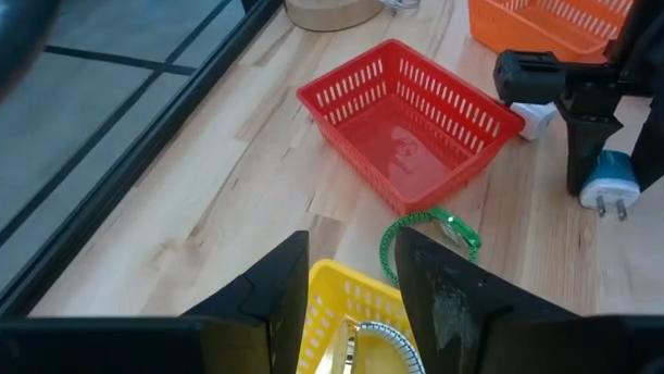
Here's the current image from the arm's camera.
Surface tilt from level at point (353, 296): 76 deg
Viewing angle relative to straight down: 35 deg
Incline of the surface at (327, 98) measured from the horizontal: 78 deg
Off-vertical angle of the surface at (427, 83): 11 deg
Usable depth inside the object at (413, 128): 0.051 meters
